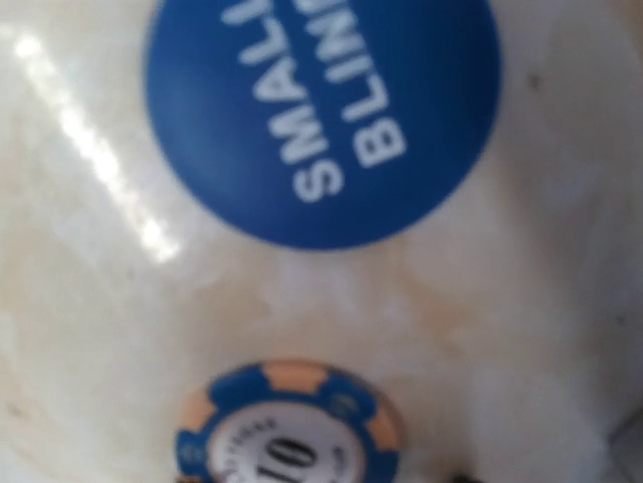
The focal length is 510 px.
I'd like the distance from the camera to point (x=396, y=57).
0.065 m.
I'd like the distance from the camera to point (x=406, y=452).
0.089 m.
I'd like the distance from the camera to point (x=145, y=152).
0.072 m.
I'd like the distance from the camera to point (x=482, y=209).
0.075 m.
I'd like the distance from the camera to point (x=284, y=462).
0.087 m.
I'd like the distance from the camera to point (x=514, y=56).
0.068 m.
